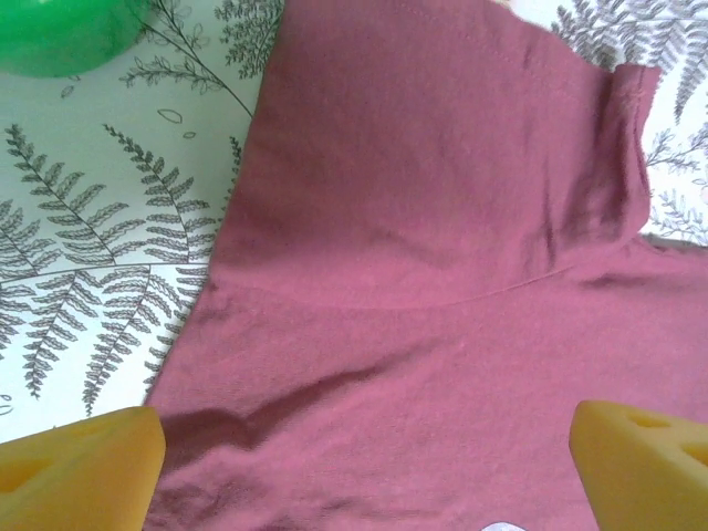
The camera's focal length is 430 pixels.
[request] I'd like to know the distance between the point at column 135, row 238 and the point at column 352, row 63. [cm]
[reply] 10.7
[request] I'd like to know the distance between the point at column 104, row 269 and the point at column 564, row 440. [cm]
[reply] 20.8
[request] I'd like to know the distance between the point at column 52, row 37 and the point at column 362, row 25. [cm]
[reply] 10.7
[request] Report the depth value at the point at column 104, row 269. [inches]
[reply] 6.0
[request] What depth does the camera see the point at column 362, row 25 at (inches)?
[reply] 6.8
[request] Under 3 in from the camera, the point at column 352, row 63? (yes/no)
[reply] no
